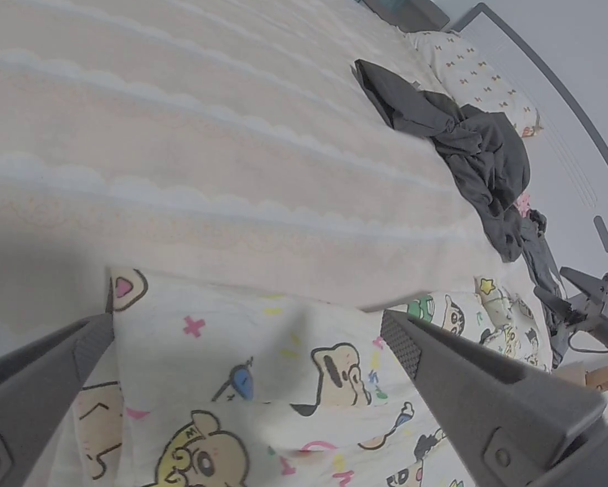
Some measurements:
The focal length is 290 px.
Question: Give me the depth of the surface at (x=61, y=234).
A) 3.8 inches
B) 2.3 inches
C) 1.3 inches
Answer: A

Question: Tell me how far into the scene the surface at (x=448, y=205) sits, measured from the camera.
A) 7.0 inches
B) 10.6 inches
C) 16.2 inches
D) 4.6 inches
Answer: C

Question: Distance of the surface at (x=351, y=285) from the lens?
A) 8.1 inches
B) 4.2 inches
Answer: A

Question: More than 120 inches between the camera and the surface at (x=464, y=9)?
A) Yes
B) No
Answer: B

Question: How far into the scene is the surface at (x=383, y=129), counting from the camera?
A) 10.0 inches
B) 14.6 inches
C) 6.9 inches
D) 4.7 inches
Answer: B

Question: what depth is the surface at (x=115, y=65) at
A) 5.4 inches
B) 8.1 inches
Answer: A

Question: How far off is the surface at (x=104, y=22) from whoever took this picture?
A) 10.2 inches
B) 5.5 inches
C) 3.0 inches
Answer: B

